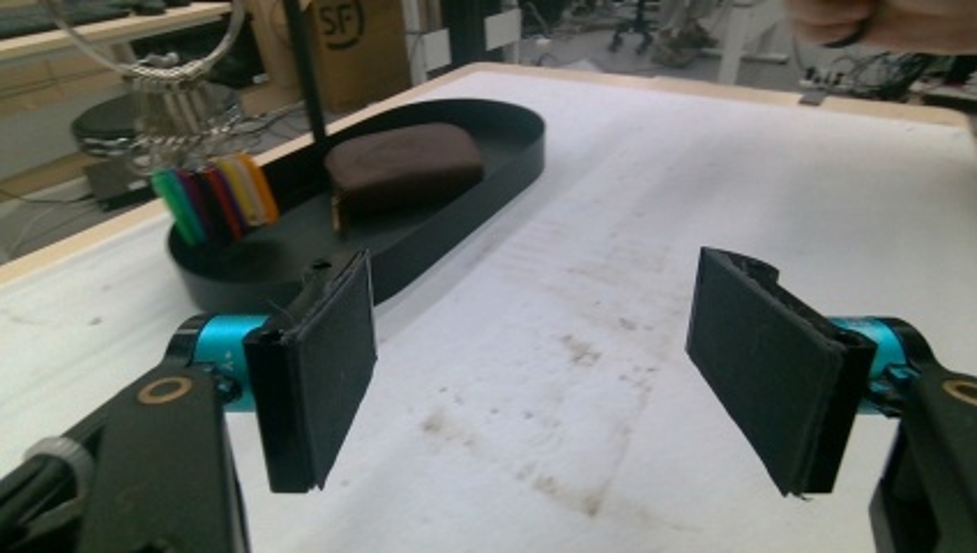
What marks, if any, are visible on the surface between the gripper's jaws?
Brownish smudges and stains are visible on the white surface.
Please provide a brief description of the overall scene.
Two black gripper jaws with blue-green fittings are held open above a white tabletop. A dark oval tray beyond them holds a brown pouch and a row of colourful thin items. The background shows a cluttered indoor workspace with a cardboard box, cables and part of a person's hand.
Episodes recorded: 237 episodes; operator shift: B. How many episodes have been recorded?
A total of 237 episodes have been recorded.
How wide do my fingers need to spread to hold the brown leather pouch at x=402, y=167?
10.7 centimetres
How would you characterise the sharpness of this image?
Somewhat soft and slightly blurry.
